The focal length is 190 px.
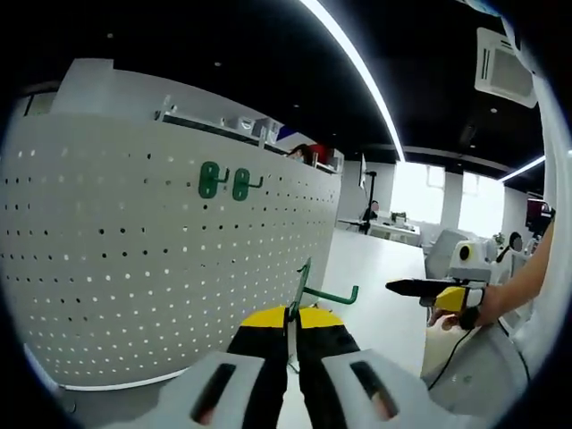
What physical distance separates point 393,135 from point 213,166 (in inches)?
158.92

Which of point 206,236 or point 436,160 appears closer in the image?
point 206,236

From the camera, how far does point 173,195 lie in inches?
7.12

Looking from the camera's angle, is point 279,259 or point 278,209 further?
point 279,259

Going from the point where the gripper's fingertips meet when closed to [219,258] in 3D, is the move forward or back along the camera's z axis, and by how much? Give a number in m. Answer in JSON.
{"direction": "forward", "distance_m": 0.121}

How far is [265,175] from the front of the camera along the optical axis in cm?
28.3

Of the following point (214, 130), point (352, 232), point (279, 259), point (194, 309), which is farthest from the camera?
point (214, 130)

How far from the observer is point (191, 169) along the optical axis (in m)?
0.19

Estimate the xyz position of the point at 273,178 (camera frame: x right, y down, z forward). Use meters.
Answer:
(-0.025, -0.064, 0.296)

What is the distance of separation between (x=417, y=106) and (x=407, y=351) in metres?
3.65

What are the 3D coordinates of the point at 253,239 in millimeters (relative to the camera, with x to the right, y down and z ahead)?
(-54, 33, 289)

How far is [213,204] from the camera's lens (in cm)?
22.3

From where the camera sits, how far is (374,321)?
444mm

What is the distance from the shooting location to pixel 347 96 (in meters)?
2.62

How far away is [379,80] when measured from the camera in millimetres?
2035

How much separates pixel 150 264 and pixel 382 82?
323.8 centimetres

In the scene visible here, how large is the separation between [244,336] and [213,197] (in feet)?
0.61

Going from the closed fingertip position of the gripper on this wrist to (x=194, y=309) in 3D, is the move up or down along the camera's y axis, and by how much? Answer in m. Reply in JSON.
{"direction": "down", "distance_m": 0.078}

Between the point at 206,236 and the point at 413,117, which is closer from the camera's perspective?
the point at 206,236

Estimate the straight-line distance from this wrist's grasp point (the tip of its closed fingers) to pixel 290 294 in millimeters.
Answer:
309

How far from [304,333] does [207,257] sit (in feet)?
0.64

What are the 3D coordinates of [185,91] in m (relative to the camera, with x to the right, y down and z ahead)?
(-1.480, -1.820, 1.963)

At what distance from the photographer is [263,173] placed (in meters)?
0.28

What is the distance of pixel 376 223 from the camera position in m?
3.44

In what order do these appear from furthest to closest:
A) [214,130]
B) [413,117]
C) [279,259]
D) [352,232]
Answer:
[413,117]
[214,130]
[352,232]
[279,259]

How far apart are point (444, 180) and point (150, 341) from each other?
6.22 m

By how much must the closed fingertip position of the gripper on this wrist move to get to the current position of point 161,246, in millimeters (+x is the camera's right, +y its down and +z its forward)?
(-141, -19, 53)
